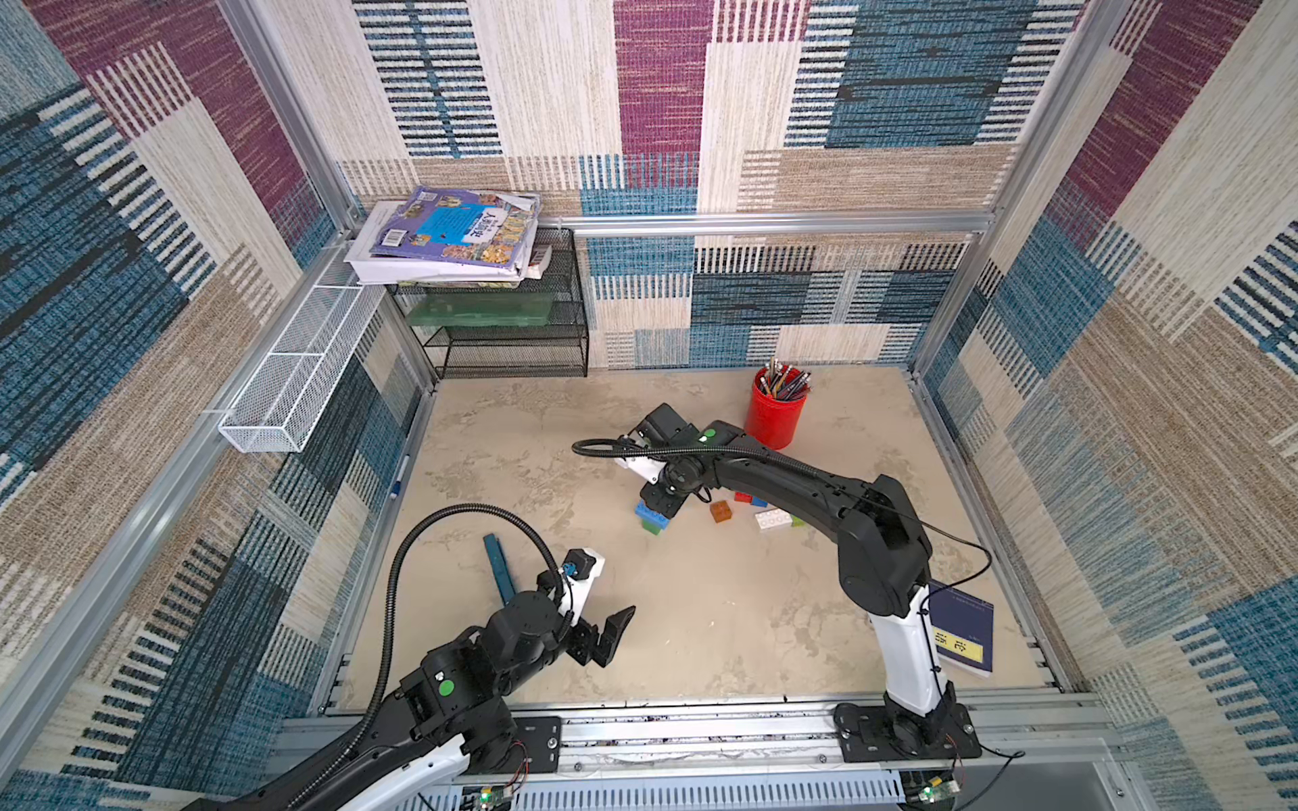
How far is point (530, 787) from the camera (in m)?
0.722
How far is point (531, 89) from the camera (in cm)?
79.0
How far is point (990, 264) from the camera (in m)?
1.012
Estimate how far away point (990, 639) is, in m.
0.829
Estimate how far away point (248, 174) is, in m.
0.731
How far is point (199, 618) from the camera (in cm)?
63.9
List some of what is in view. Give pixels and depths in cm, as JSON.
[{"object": "red pen cup", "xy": [777, 396], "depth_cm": 104.6}, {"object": "stack of books", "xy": [435, 237], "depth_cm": 80.8}, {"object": "black wire mesh shelf", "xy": [531, 325], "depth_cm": 96.1}, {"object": "dark blue notebook", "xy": [962, 627], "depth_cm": 84.7}, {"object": "pens in cup", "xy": [784, 382], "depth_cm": 103.8}, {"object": "white lego brick", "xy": [773, 518], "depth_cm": 96.2}]
